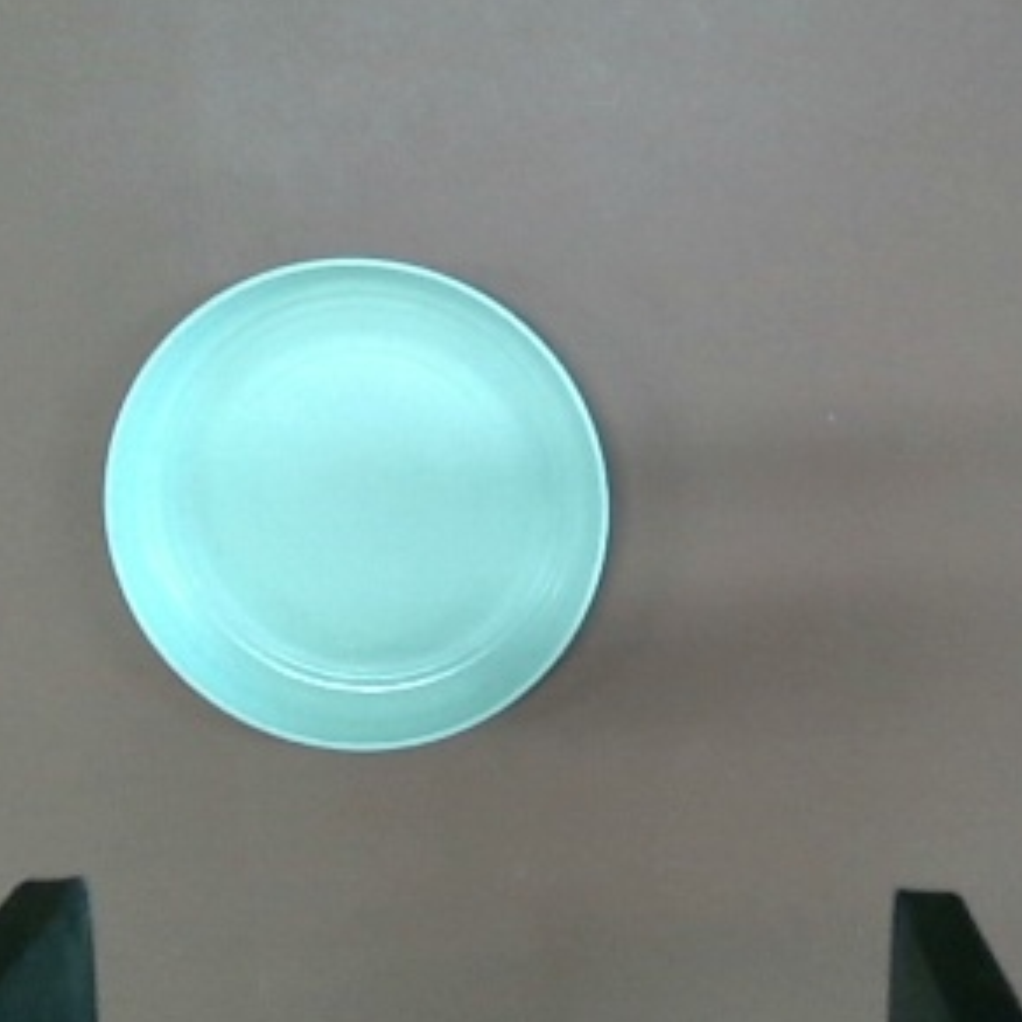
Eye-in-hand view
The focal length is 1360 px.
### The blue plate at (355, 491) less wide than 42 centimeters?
Yep

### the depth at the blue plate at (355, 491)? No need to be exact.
22 inches

